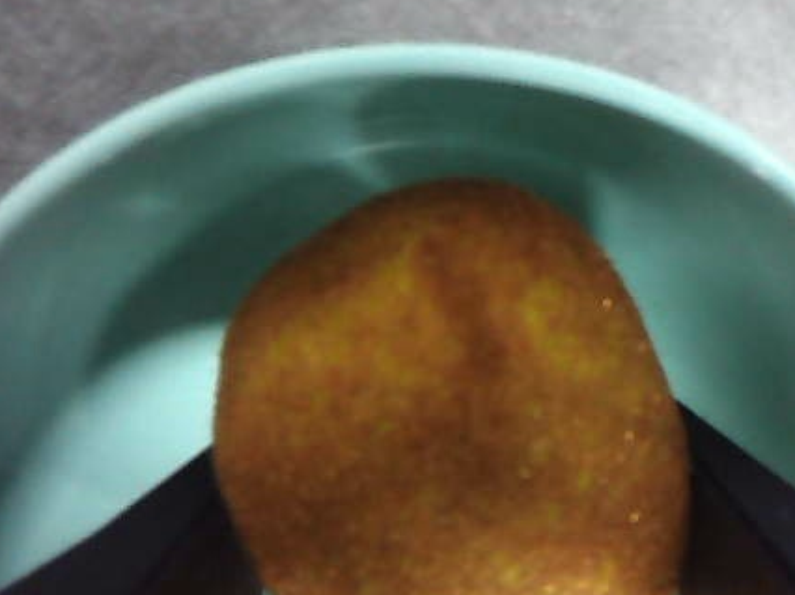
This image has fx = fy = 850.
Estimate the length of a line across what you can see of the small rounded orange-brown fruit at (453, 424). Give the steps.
True span: about 5.1 cm
Edge pixels: (215, 424), (680, 424)
Span in the image = 680 - 215 = 465 px
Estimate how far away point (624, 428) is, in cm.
8.6
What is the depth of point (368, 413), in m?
0.08
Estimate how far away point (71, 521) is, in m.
0.12
